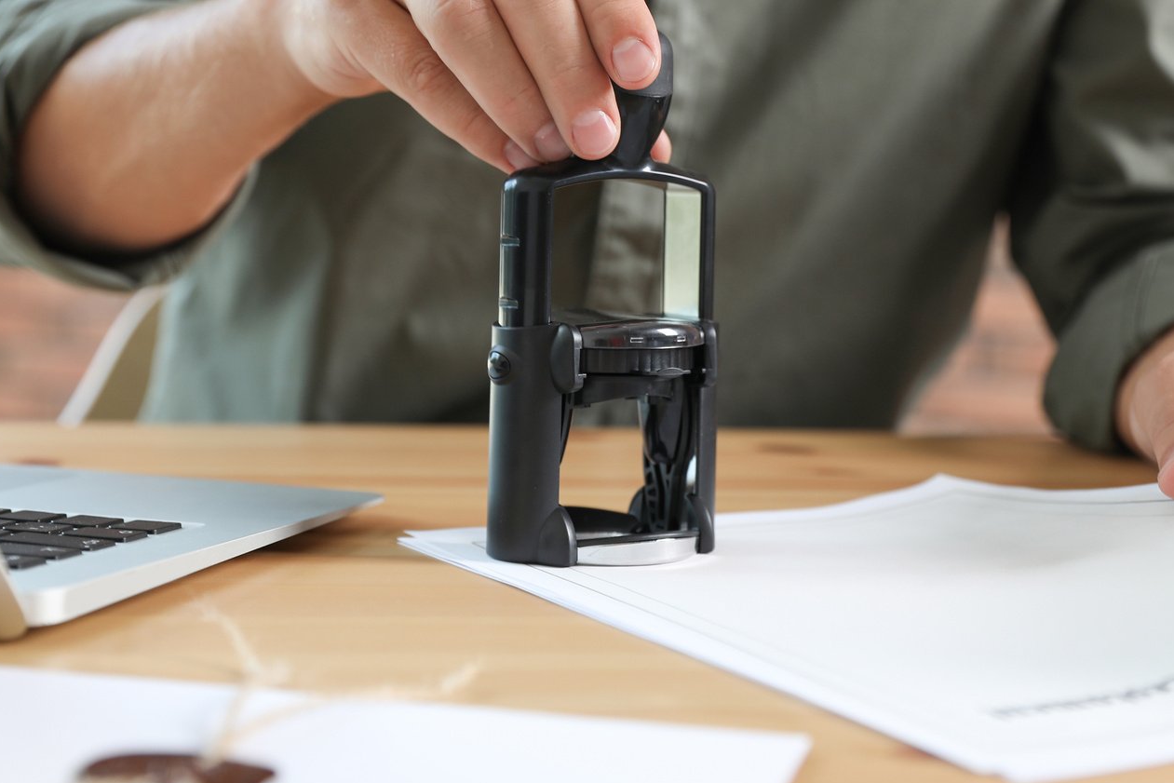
**Question:** I'm wondering whether the self-inking stamp at (602,365) is less wide than 100 mm. Write 1 for yes and 0 for no.
**Answer:** 1

**Question:** Quick question, how long is the self-inking stamp at (602,365)? Use a full sentence.
**Answer:** Judging from the image, the self-inking stamp at (602,365) is about 150 mm long.

